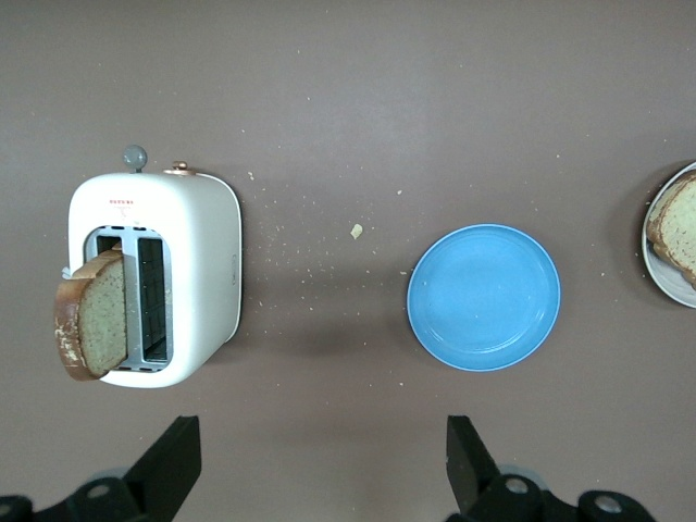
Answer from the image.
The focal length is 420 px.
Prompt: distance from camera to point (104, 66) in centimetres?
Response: 53.5

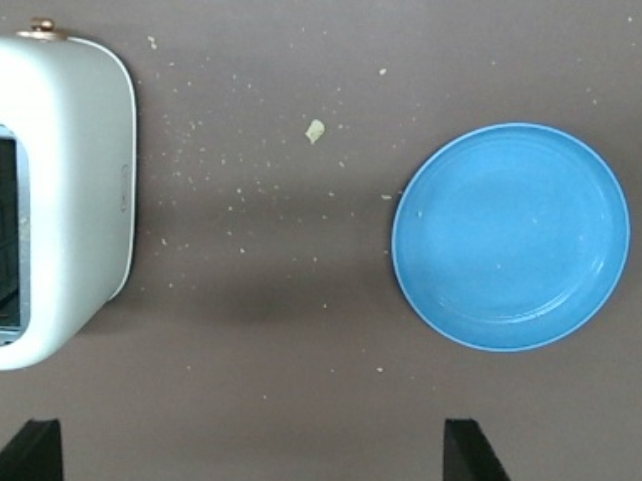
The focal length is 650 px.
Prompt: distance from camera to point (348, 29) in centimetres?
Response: 53.1

